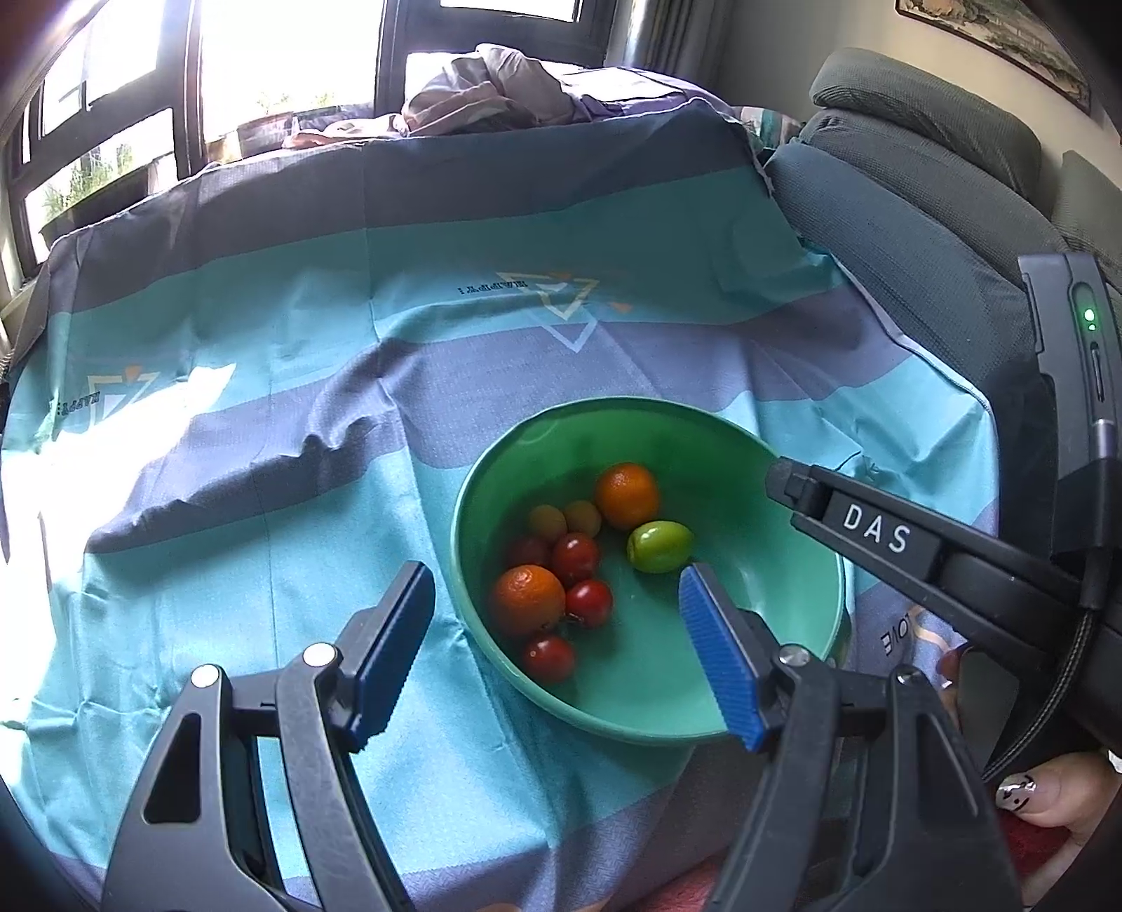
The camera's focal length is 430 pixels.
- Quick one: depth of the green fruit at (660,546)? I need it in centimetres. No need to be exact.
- ~24 cm
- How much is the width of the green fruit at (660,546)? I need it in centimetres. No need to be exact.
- ~4 cm
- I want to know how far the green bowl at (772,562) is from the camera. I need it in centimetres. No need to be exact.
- ~24 cm
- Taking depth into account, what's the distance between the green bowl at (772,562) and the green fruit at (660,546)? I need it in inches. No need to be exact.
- ~3 in
